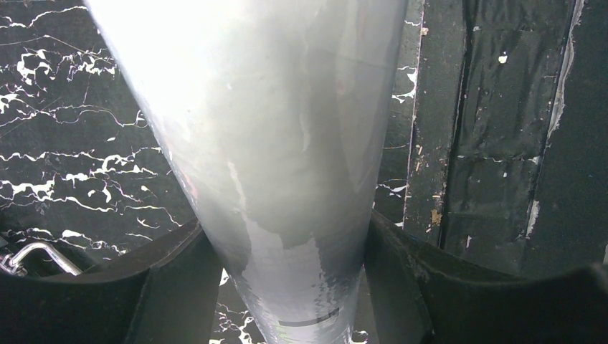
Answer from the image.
Along the viewing direction, how far away is pixel (79, 36), in centimeters?
Answer:
Approx. 29.5 cm.
camera to pixel (363, 115) distance pls
Answer in centimeters.
Answer:
Approx. 6.8 cm.
How much farther from the viewer is pixel (270, 329) than pixel (235, 226), in centimeters?
Answer:
Approx. 5.4 cm.
Depth reading at pixel (196, 211), in centimeters?
Answer:
Approx. 9.2 cm.
Please tell me the depth of pixel (583, 222) as seen from the camera. Answer in centimeters.
Answer:
Approx. 24.3 cm.
What is the depth value of pixel (464, 276), in centimeters?
Answer:
Approx. 6.8 cm.
